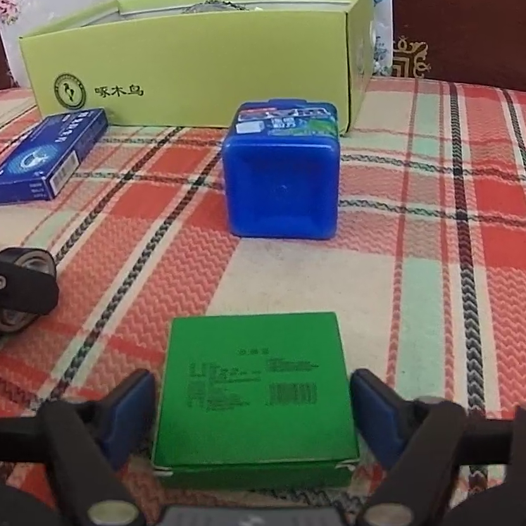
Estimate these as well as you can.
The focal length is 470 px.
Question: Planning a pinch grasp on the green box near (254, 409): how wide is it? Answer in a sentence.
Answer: I'd put it at 2.1 inches.

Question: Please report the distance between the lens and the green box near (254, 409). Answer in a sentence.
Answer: It's about 4.9 inches away.

